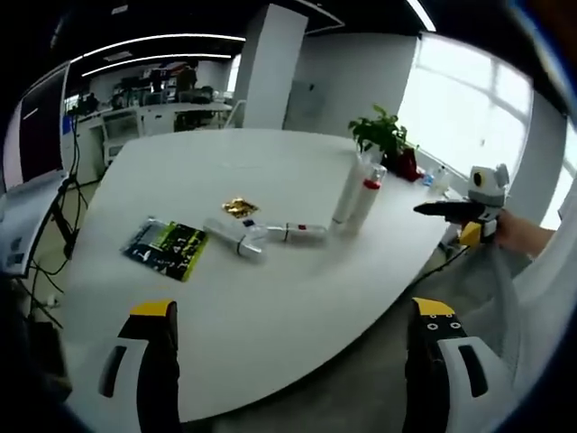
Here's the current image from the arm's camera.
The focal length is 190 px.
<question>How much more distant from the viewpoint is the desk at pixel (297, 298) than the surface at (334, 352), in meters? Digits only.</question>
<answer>0.07</answer>
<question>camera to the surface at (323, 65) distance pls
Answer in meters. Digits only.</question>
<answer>2.63</answer>
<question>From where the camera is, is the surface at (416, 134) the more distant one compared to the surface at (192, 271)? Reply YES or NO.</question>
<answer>YES</answer>
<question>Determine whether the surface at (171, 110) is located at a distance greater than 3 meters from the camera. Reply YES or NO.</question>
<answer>NO</answer>
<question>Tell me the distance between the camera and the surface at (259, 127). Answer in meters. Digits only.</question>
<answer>2.85</answer>
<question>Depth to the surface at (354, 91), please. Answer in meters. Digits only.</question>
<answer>2.39</answer>
